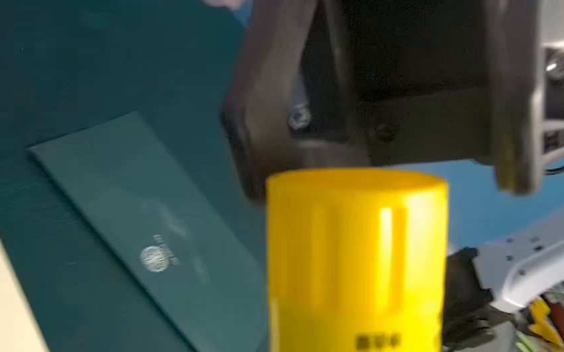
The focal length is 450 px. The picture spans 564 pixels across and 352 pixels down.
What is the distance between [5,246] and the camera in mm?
301

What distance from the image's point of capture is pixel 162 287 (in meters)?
0.36

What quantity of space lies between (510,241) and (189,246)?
0.32 m

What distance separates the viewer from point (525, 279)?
42.5 centimetres

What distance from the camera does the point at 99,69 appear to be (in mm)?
417

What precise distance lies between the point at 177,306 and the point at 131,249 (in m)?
0.05

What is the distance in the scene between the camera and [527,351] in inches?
29.85

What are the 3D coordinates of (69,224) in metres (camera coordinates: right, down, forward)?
(-0.141, 0.031, 0.333)

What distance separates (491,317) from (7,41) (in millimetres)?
500

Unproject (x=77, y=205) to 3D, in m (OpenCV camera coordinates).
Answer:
(-0.140, 0.020, 0.342)

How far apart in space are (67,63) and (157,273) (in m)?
0.18

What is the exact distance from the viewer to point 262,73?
9.2 cm

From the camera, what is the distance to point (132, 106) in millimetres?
422

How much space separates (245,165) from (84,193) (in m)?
0.29

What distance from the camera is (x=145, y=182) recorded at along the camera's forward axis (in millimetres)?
392

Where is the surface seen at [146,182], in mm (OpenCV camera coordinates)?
(-108, 6, 394)

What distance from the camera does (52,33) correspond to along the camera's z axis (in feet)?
1.32
